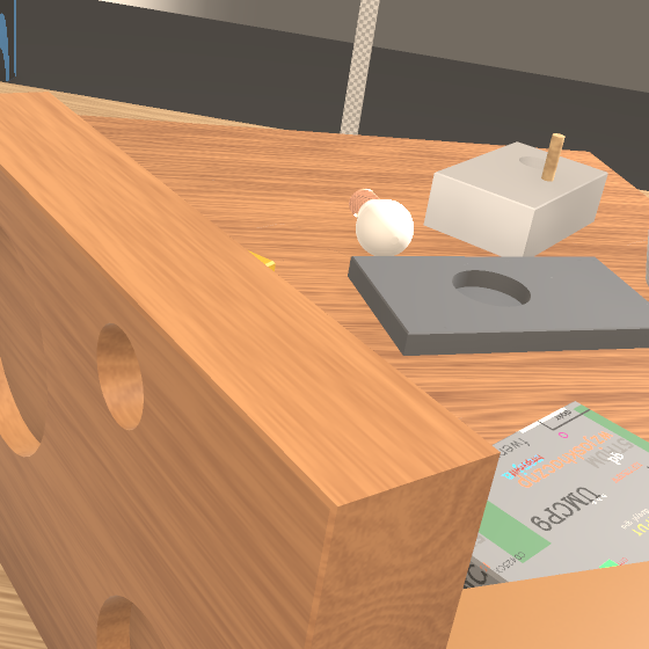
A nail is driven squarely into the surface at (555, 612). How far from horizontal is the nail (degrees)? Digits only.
90
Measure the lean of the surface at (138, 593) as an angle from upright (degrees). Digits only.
0
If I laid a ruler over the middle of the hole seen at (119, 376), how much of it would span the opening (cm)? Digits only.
1.5
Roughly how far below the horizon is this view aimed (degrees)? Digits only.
28
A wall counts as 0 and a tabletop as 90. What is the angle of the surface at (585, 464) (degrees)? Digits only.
90
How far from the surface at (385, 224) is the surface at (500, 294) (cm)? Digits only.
4.8
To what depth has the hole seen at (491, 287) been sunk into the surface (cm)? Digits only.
0.7
